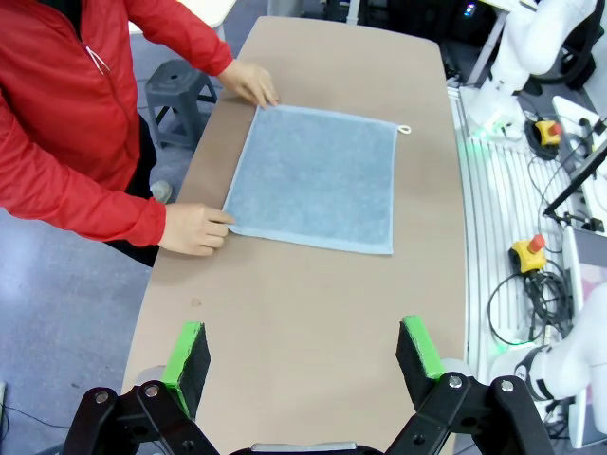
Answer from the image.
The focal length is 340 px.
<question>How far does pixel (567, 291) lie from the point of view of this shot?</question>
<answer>28.6in</answer>
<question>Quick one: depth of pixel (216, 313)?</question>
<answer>23.0in</answer>
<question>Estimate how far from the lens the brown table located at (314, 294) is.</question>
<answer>23.9in</answer>
